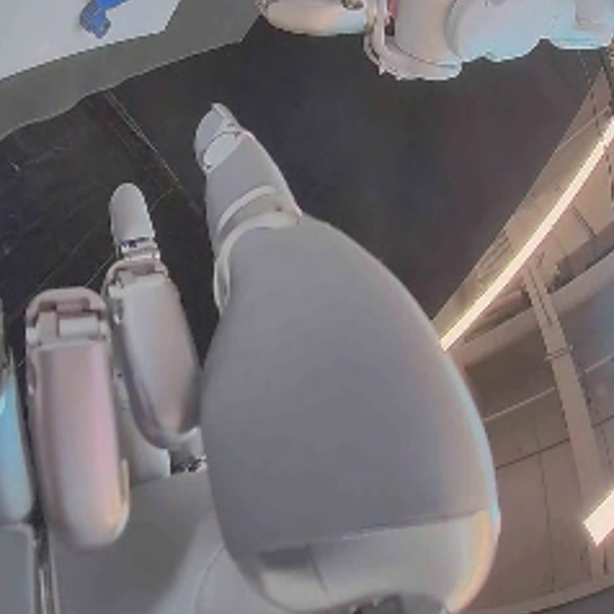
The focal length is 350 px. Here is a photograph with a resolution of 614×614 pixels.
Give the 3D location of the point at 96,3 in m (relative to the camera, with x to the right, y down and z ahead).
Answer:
(-0.158, -0.194, 0.197)

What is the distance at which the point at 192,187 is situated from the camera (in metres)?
0.858

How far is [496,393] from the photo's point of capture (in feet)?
8.555

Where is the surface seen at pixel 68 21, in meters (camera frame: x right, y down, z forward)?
(-0.179, -0.180, 0.189)

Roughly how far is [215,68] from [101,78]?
68.8cm

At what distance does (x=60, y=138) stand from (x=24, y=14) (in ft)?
1.907

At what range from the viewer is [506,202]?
1.235 m

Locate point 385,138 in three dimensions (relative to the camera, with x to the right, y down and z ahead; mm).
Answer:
(267, -426, 1071)

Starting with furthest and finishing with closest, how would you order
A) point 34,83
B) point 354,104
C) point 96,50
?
point 354,104 > point 96,50 > point 34,83

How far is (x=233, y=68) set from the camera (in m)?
0.904

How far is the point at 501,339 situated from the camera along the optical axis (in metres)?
2.683

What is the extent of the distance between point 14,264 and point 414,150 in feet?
3.820

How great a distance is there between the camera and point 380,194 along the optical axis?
3.729ft

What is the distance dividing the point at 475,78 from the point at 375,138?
41.7cm

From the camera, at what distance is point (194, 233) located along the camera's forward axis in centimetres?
86.1

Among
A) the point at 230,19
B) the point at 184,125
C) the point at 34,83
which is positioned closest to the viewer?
the point at 34,83

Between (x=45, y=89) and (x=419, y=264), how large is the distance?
3.957 feet

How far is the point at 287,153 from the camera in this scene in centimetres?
102.8

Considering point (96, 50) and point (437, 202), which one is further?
point (437, 202)

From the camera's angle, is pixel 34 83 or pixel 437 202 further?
pixel 437 202

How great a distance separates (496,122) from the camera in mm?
1118

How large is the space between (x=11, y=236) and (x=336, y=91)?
937 millimetres

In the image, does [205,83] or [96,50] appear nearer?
[96,50]
